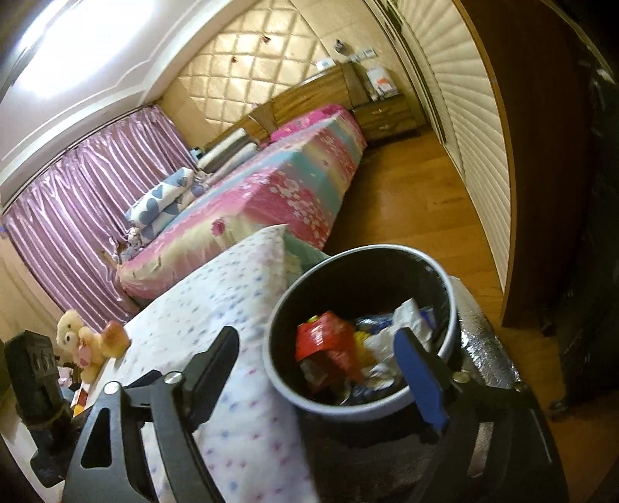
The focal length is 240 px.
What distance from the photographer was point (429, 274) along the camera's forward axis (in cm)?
23.2

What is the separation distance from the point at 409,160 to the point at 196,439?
173.7 centimetres

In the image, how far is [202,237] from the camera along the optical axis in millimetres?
767

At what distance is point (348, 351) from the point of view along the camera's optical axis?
0.22 meters

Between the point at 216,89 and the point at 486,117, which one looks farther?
the point at 216,89

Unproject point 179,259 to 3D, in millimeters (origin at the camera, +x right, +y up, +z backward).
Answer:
(-567, 29, -894)

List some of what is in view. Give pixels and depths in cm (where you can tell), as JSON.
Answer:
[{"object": "wrapper", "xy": [327, 342], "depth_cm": 21.8}, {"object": "paper", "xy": [409, 315], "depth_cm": 23.9}, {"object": "silver foil bag", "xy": [480, 348], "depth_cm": 30.9}, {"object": "bin", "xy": [361, 402]}, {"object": "plush bear", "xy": [76, 341]}]

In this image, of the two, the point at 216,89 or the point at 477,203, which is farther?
the point at 216,89

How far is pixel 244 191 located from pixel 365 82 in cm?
192.0

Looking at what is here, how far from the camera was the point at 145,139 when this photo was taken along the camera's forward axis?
2222 mm

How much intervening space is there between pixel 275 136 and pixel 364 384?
223.6 cm

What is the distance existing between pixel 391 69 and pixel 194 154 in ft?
8.89

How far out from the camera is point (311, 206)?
91.3 cm

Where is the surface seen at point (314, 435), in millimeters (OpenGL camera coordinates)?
(0, -159, -183)

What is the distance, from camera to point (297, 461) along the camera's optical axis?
0.452 ft

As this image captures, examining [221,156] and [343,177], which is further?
[221,156]

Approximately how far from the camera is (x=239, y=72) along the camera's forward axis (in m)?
1.94

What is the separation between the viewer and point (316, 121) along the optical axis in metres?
1.69
